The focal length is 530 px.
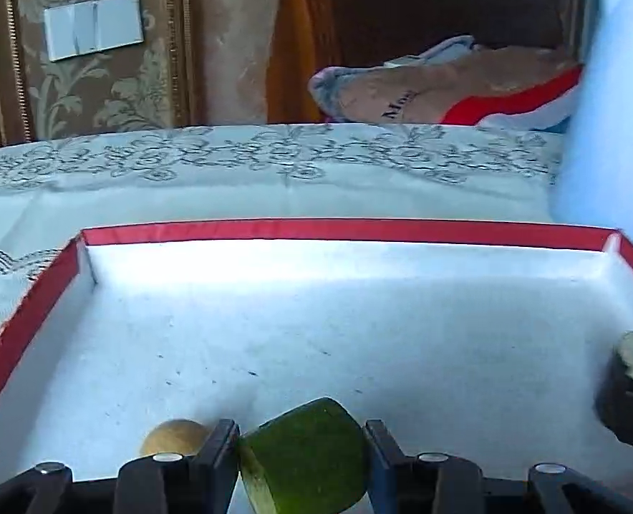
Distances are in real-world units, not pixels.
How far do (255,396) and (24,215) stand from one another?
26.5cm

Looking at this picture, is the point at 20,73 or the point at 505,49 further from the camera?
the point at 505,49

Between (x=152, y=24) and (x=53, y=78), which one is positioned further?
(x=152, y=24)

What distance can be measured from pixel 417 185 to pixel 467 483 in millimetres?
358

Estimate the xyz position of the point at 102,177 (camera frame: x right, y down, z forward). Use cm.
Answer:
(-18.2, -7.0, 43.2)

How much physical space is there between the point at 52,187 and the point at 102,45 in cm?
52.4

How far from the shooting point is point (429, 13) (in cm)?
140.1

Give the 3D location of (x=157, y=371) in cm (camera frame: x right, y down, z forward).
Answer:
(-7.2, 5.1, 23.0)

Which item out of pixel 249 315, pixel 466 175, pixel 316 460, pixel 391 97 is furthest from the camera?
pixel 391 97

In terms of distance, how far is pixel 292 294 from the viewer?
28.2 centimetres

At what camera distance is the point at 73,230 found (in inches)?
13.73

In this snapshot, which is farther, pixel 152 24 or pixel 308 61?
pixel 308 61

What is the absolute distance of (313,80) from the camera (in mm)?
1082

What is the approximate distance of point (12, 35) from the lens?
687 millimetres

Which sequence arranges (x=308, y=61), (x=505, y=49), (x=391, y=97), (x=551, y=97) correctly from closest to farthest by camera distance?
(x=391, y=97)
(x=308, y=61)
(x=551, y=97)
(x=505, y=49)

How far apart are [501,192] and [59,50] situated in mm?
721

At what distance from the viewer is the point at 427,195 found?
409 mm

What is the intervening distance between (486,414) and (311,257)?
4.92 inches

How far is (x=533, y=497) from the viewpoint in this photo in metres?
0.084

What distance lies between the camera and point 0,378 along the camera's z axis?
188 mm

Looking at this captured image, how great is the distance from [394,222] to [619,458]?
16.9cm

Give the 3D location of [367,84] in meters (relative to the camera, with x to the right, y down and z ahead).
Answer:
(0.104, -0.350, 1.051)

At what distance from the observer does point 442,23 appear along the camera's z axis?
4.746 ft
